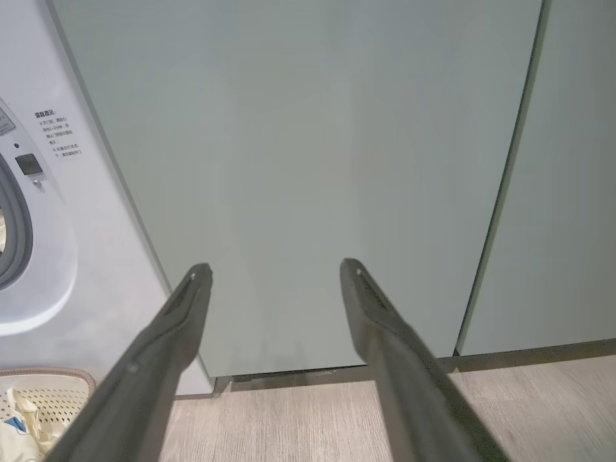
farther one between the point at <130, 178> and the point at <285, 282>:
point at <285, 282>
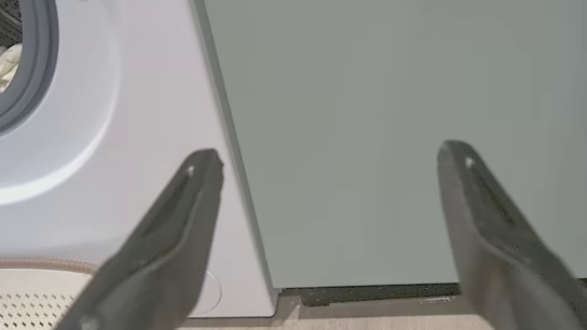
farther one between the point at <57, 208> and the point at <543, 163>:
point at <57, 208>
